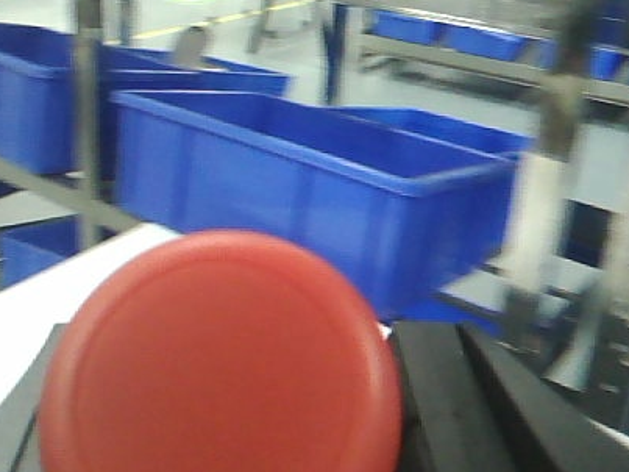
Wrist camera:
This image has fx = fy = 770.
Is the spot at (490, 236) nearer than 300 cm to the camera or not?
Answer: yes
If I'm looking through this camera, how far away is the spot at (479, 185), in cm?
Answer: 99.9
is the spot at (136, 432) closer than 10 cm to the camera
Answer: yes
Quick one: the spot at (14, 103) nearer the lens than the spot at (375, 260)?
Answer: no
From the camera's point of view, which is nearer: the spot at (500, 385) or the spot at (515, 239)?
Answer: spot at (500, 385)
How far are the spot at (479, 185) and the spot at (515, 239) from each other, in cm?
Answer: 22.1
